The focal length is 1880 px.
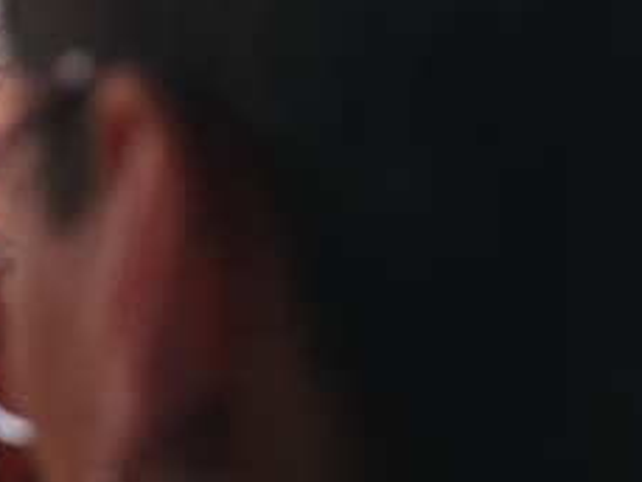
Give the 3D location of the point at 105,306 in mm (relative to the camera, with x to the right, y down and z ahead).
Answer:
(-50, 15, 432)

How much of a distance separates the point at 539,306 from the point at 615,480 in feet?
0.15

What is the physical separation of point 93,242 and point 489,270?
0.10 meters

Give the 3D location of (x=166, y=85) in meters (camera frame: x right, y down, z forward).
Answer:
(-0.03, -0.03, 0.42)

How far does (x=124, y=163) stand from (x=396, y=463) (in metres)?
0.09

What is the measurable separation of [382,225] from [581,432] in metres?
0.06

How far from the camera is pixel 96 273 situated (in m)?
0.44

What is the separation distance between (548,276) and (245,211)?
7 centimetres

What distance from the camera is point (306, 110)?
41 centimetres

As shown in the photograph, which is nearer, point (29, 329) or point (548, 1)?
point (548, 1)

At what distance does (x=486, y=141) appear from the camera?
0.40 m

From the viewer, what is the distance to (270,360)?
1.40 feet

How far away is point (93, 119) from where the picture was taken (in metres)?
0.43

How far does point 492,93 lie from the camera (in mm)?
400

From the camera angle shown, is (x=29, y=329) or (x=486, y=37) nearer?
(x=486, y=37)

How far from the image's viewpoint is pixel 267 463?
17.0 inches

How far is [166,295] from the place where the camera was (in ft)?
1.37

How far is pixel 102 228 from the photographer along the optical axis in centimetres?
43

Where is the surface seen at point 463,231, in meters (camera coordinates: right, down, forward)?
(0.03, 0.00, 0.41)

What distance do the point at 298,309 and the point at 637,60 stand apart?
0.30 ft

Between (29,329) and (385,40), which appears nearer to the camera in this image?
(385,40)
